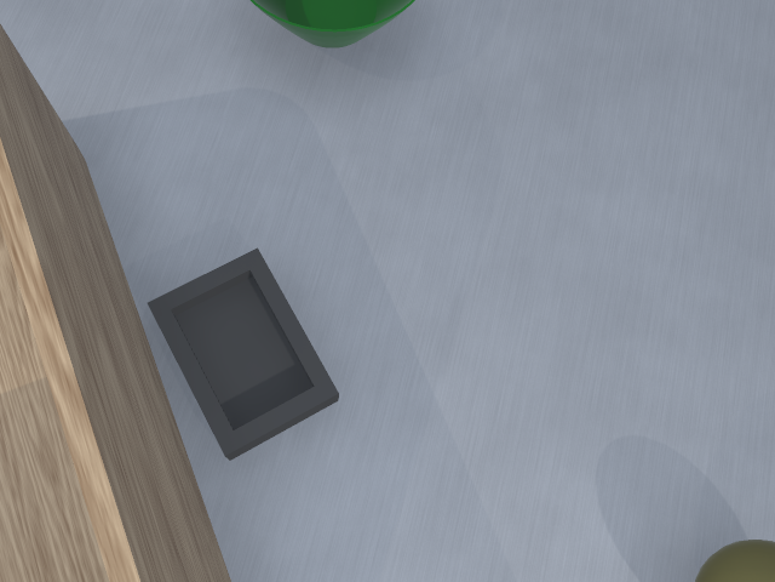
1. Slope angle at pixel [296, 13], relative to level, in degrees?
0°.
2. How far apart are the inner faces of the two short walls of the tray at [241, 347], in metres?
0.064 meters.
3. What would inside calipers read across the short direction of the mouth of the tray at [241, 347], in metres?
0.041 meters.
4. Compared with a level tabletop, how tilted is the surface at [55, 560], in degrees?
0°.
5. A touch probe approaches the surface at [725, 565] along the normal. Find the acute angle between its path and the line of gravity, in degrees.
69°.
